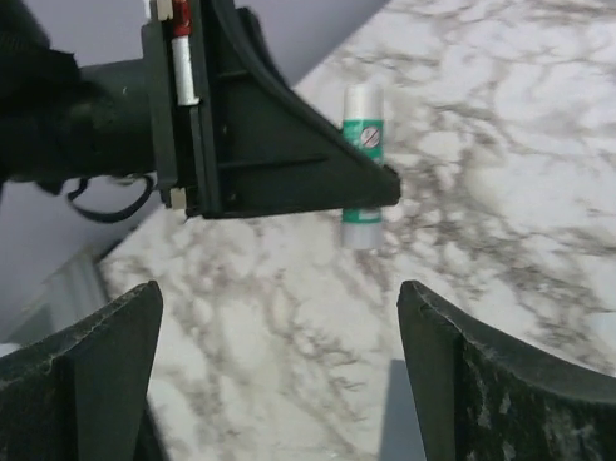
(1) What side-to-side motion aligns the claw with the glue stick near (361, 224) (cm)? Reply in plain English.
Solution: Centering the tool tip on the glue stick near (361, 224) calls for a sideways translation of 3.6 cm right.
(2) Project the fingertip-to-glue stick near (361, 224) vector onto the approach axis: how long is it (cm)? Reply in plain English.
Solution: In the gripper's forward direction, the gap from the tips to the glue stick near (361, 224) measures 6.6 cm.
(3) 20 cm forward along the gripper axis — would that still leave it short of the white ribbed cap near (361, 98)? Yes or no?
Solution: no
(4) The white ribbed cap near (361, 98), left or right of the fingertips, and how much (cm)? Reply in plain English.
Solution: Relative to the jaws, the side-to-side position of the white ribbed cap near (361, 98) is 3.5 cm right.
